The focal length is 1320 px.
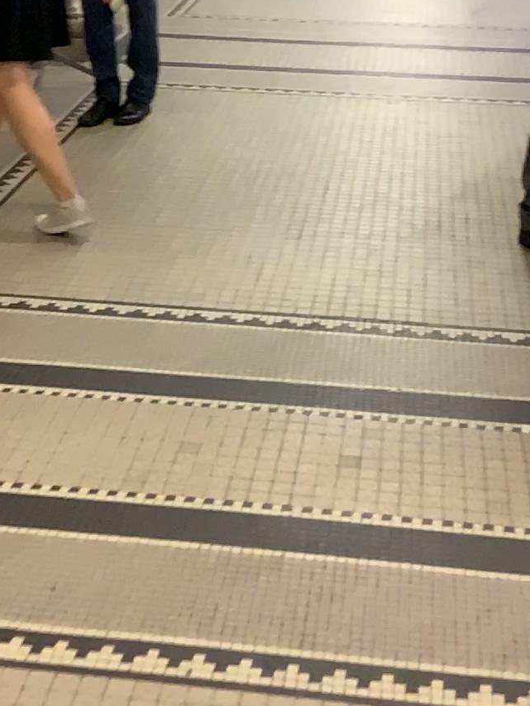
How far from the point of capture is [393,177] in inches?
182

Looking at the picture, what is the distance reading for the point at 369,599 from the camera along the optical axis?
2.41 metres

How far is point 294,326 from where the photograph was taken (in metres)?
3.55

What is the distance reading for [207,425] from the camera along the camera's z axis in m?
3.01

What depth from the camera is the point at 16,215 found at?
13.9 feet

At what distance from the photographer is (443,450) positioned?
2.94 m

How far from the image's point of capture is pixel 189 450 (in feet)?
9.53
